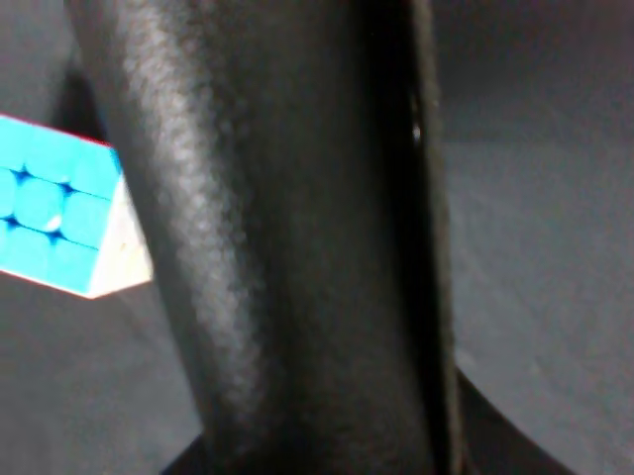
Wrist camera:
- the point at [569, 91] range from camera: 0.254 metres.
- depth to the point at [539, 194]: 0.257 metres.
- camera depth of the point at [60, 355]: 0.284 metres.
- the point at [59, 319] observed depth: 0.283 metres.
- the point at [548, 286] or the point at [34, 183] in front: The point at [34, 183].
- the point at [102, 432] depth value: 0.283 metres.
